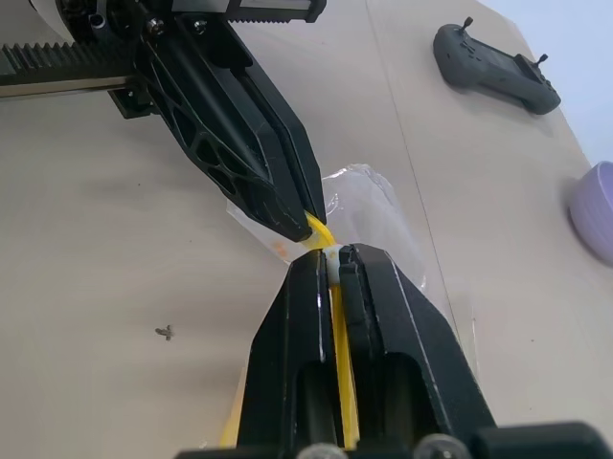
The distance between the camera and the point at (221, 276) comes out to 0.205 m.
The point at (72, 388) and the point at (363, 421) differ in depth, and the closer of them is the point at (363, 421).
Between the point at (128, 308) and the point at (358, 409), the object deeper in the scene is the point at (128, 308).
